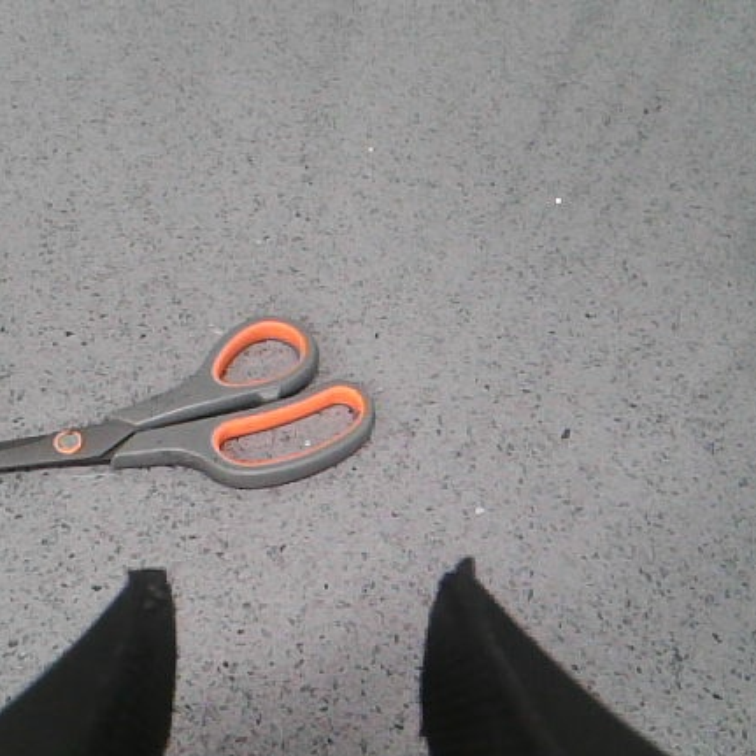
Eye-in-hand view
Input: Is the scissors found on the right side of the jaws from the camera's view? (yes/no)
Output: no
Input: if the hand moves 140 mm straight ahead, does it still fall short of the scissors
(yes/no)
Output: yes
